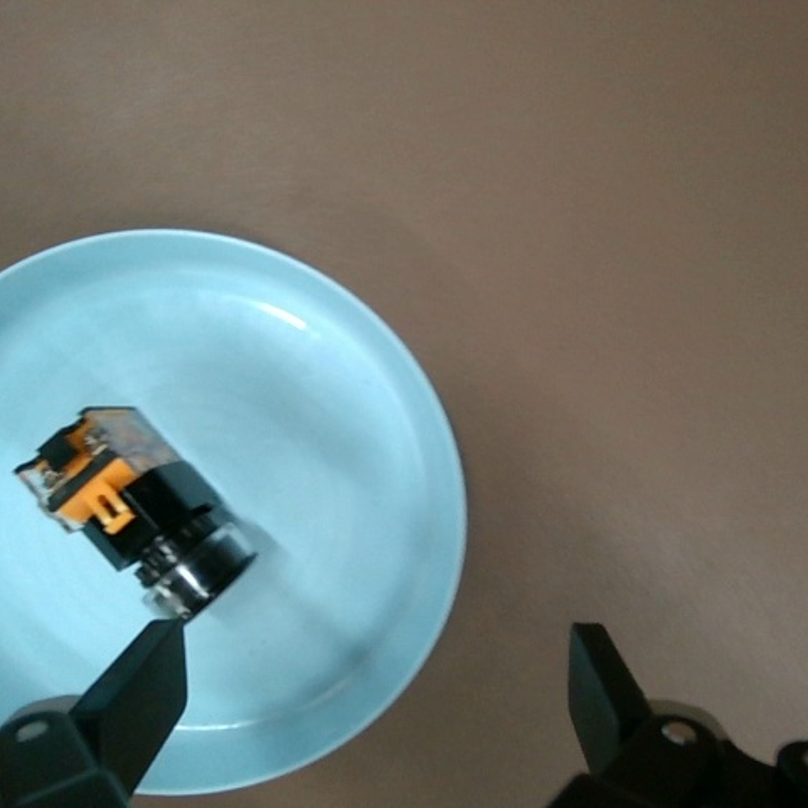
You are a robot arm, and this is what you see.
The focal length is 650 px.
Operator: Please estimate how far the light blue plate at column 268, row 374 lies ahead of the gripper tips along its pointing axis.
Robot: 6.2 cm
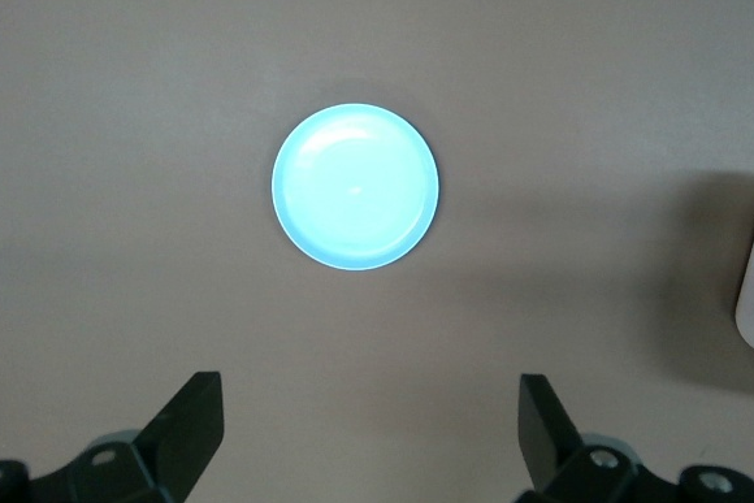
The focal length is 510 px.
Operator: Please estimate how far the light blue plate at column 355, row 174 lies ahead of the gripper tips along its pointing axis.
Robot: 41.8 cm
